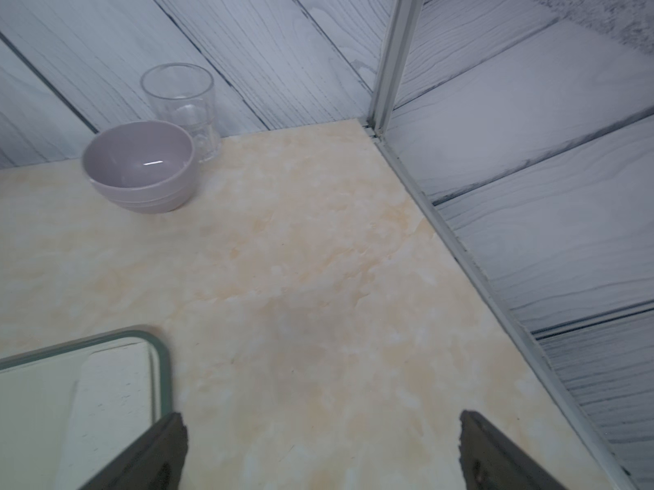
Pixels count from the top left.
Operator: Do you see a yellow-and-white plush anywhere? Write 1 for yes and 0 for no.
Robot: 0
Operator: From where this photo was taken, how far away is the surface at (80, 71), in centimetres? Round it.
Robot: 37 centimeters.
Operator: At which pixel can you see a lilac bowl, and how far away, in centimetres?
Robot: (139, 165), 38 centimeters
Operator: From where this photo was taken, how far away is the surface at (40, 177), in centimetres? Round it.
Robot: 36 centimeters.
